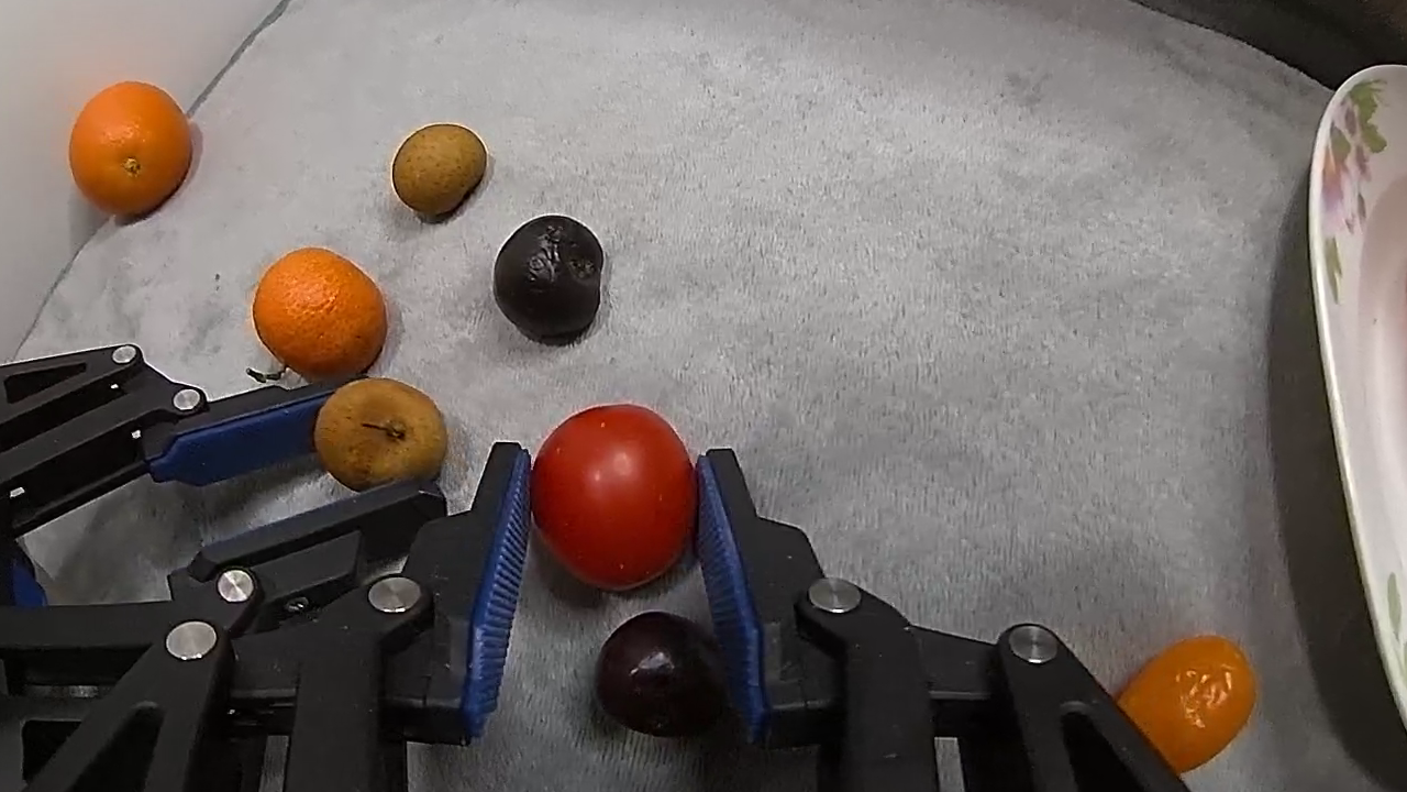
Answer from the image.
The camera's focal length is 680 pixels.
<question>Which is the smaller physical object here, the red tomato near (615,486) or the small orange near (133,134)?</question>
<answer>The red tomato</answer>
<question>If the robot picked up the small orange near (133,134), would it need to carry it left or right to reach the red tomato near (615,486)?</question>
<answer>Right</answer>
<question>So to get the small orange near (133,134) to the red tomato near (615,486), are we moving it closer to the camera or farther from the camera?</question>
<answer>Closer</answer>
